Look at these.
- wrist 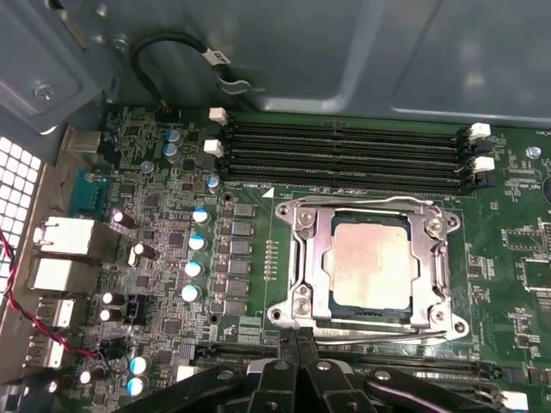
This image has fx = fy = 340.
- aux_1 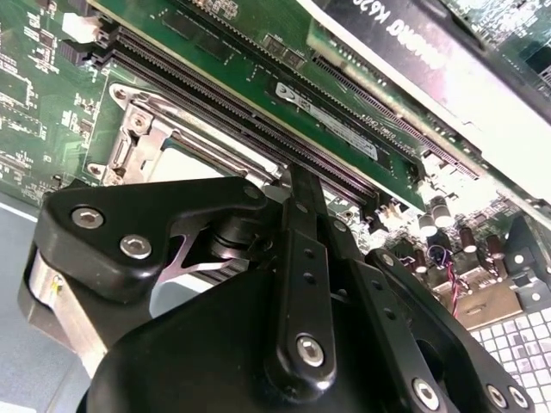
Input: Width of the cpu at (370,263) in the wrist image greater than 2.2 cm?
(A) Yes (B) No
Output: (A)
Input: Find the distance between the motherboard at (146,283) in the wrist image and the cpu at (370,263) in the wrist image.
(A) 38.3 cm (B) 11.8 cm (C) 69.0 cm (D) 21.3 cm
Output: (B)
